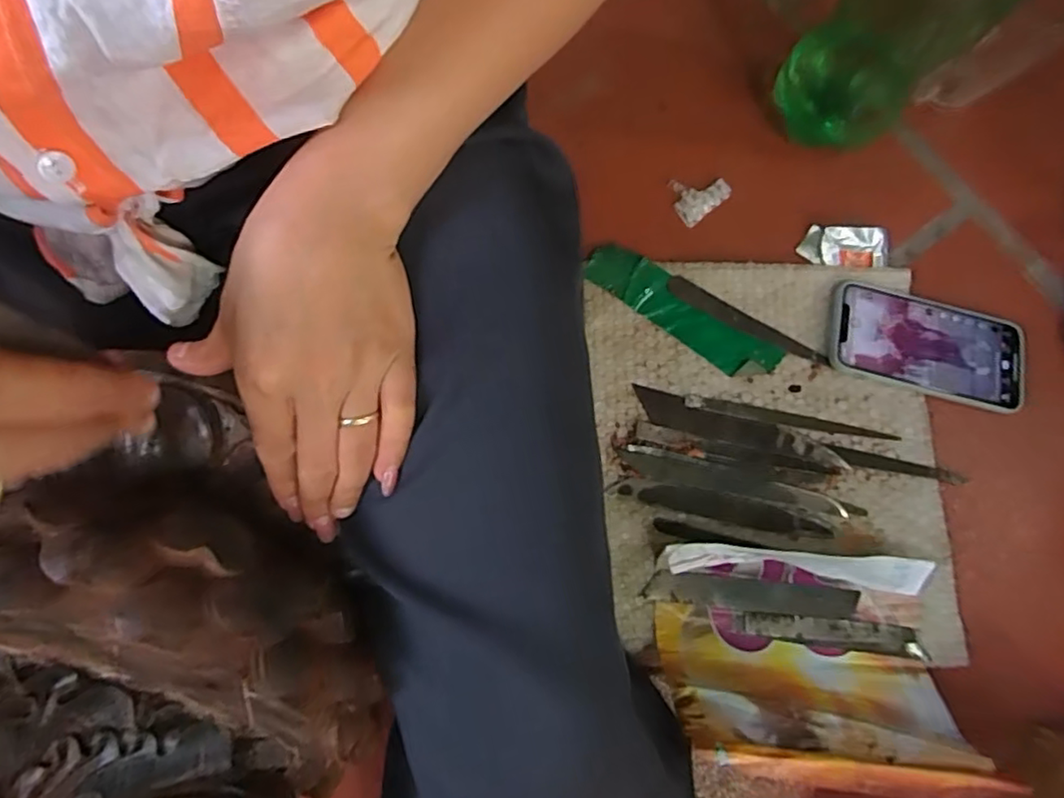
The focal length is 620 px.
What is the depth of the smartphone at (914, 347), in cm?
50.9
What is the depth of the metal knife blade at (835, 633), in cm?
45.1
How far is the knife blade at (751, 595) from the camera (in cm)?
45.3
